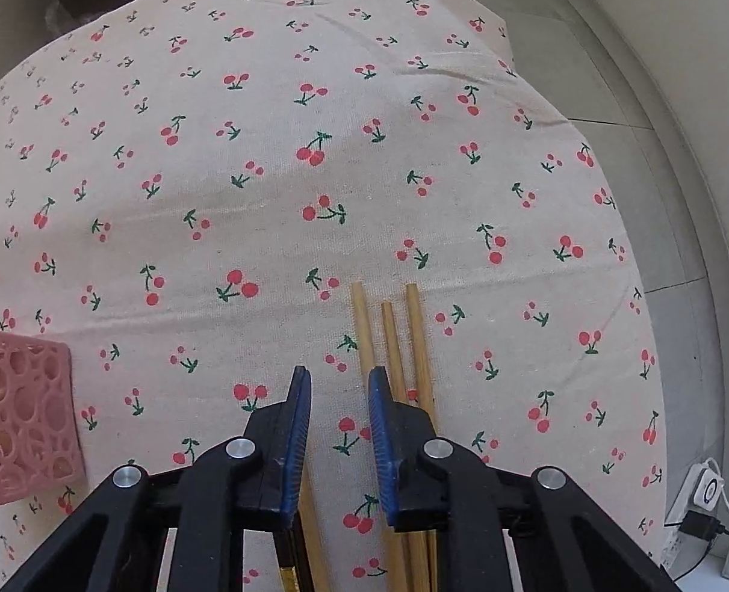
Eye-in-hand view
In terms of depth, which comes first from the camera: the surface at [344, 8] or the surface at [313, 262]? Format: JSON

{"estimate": "surface at [313, 262]"}

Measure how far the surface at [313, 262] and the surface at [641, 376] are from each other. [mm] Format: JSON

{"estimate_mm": 172}

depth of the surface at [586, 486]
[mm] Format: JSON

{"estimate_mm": 137}

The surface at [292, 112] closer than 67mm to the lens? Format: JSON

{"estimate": false}

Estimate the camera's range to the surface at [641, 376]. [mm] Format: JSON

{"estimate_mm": 148}

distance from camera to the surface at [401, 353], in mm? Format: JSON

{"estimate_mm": 145}

